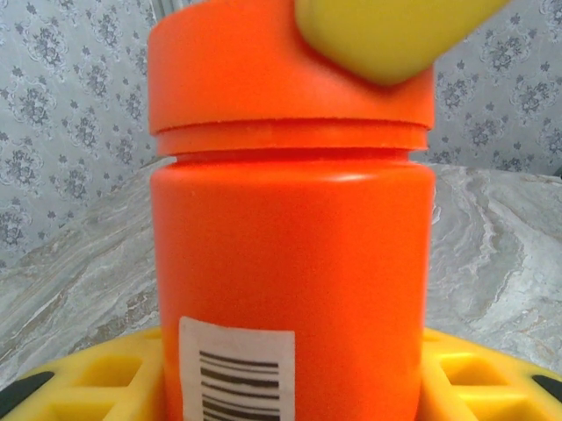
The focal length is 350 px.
A string stretched from the orange-red bottle at <290, 263> to point <26, 142> would measure 57 cm.
A string stretched from point <459, 89> to point <64, 41> would measure 62 cm.
A string stretched from point <300, 142> to point <84, 231> would measure 55 cm.
A string stretched from point <207, 72> to point <527, 16> would measure 63 cm.
Ranking point <26, 142> and the orange-red bottle at <290, 263> by depth, the farther comes out as point <26, 142>.
Of point <207, 72> and point <64, 41>, the one farther from the camera is point <64, 41>.
